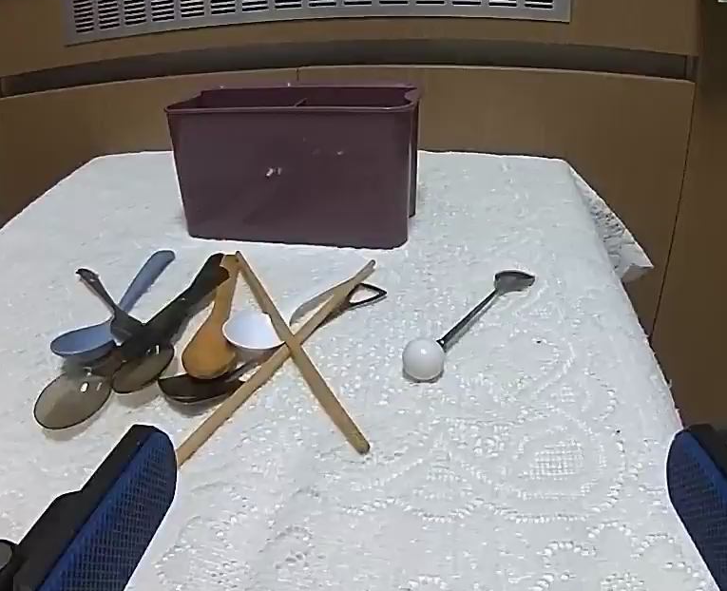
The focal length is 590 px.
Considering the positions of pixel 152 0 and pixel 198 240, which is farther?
pixel 152 0

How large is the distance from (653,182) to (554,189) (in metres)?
0.18

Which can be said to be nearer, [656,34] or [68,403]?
[68,403]

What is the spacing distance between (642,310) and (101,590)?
73.2 centimetres

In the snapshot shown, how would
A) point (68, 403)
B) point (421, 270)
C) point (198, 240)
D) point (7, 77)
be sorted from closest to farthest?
point (68, 403) < point (421, 270) < point (198, 240) < point (7, 77)

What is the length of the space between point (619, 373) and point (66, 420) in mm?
288

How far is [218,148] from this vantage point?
1.349 feet

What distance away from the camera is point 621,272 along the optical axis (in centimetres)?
58.8

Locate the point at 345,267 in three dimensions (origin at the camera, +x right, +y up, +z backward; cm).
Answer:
(-1.3, 1.9, -40.7)

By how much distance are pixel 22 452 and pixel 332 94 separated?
1.128ft

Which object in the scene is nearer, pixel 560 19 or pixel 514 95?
pixel 560 19

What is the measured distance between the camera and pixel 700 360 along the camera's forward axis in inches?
28.55

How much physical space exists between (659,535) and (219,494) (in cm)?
18.4

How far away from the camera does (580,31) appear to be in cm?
53.4

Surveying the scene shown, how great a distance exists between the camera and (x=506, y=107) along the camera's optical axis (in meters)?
0.59

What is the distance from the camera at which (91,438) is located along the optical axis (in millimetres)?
266

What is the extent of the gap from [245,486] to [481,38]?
49.9 centimetres

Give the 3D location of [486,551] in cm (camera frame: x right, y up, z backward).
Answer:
(4.5, -9.9, -20.7)

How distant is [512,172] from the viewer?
558 mm

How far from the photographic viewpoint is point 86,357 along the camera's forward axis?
11.99 inches

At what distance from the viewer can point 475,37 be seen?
55.6 centimetres

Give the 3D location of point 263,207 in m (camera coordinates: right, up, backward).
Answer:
(-0.075, 0.065, -0.429)

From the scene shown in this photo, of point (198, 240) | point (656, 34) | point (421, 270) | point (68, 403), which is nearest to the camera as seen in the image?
point (68, 403)
